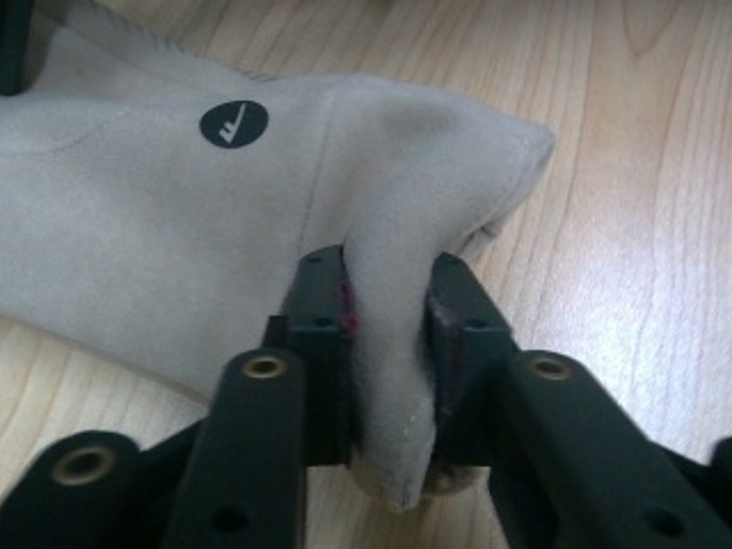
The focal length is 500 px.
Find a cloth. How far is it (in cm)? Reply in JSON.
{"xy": [110, 202], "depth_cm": 11.4}
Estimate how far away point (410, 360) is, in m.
0.08
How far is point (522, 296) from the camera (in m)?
0.12
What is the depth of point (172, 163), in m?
0.12
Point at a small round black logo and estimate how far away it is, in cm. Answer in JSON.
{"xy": [236, 120], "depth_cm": 12.1}
